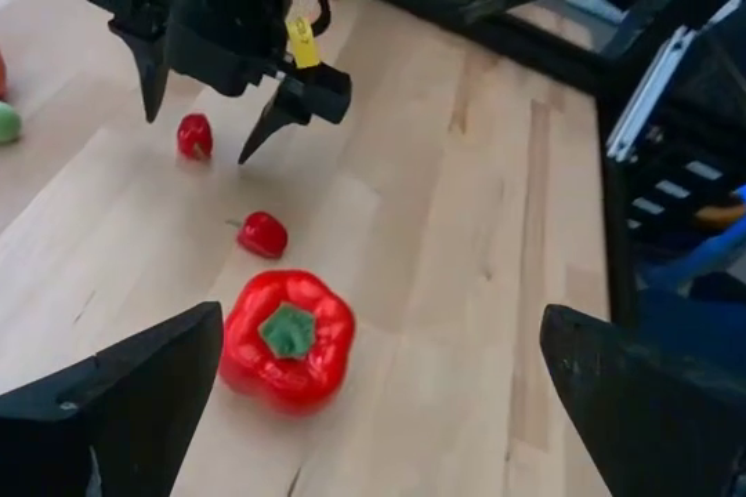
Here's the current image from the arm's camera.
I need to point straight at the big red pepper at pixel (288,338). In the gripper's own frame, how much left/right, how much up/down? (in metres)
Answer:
left: 0.03 m, then down: 0.06 m
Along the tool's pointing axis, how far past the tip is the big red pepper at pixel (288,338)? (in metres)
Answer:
0.10 m
